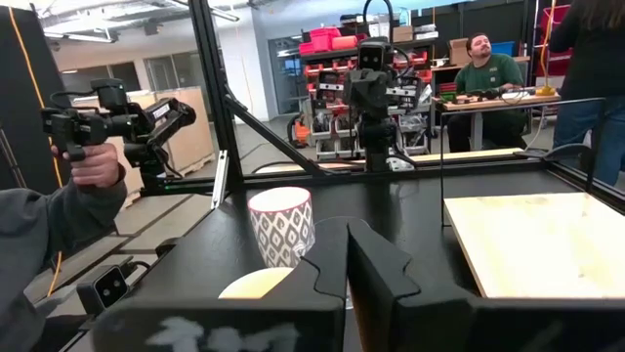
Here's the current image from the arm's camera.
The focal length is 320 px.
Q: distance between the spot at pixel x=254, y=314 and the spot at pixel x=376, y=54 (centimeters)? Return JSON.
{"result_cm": 57.0}
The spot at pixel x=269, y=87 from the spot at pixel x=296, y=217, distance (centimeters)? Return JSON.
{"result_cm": 376.1}
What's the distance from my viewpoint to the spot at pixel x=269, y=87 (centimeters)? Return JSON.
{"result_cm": 387.1}
